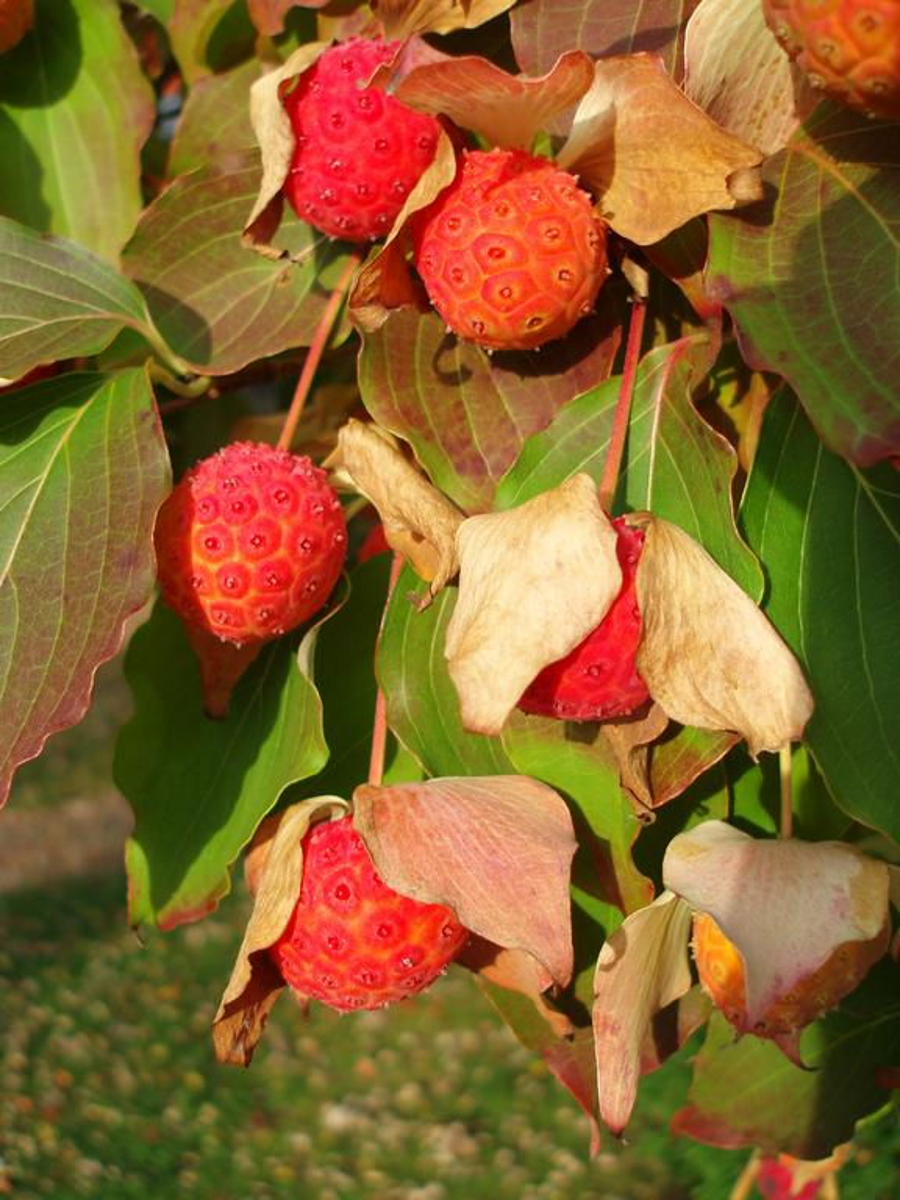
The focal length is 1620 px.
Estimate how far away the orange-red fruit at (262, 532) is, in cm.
20.5
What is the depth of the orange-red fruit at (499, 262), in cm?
18.4
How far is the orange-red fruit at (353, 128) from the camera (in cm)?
19.6
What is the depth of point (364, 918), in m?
0.195
